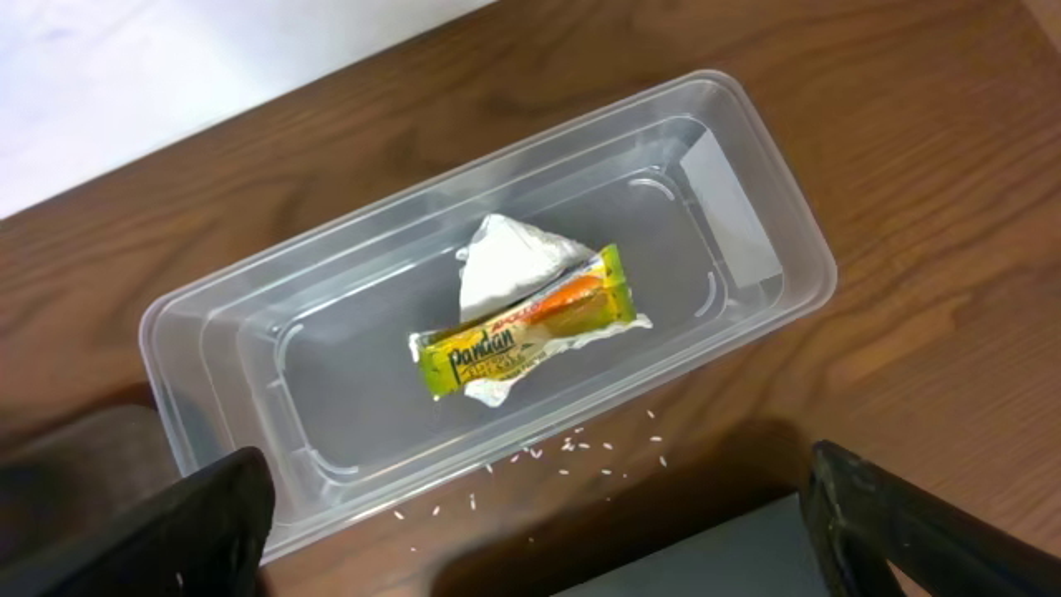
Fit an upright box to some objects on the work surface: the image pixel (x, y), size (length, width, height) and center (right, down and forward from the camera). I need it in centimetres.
1. white paper sheet: [746, 249], [9.4, 2.4, 4.2], [12.5, -5.3, 34.7] cm

